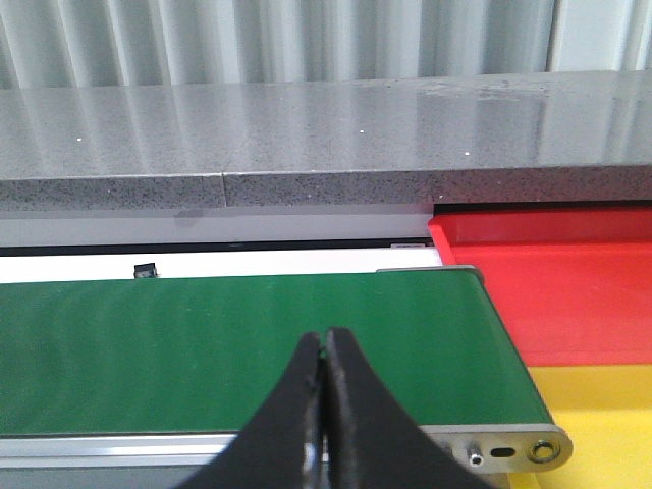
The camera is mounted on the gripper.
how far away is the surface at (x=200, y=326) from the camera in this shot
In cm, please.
32.7cm
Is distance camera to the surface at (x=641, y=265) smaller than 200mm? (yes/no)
No
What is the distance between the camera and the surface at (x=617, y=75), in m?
0.974m
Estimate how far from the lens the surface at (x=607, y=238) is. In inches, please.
21.1in
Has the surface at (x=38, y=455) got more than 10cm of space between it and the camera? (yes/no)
Yes
